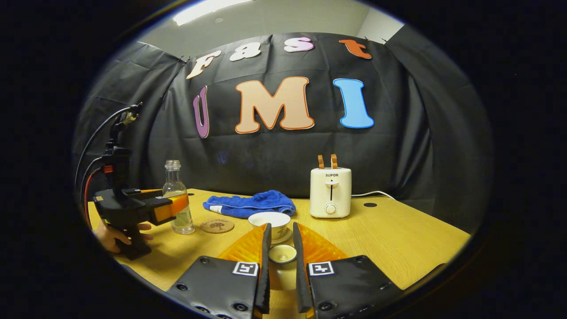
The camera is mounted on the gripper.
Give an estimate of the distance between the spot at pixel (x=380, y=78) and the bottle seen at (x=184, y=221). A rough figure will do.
That's roughly 1.08 m.

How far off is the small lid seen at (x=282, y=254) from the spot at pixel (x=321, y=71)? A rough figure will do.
Close to 0.82 m.

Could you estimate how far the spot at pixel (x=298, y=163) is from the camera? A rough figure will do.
Close to 0.64 m.

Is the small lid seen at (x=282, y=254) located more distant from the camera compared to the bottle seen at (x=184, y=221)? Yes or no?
no

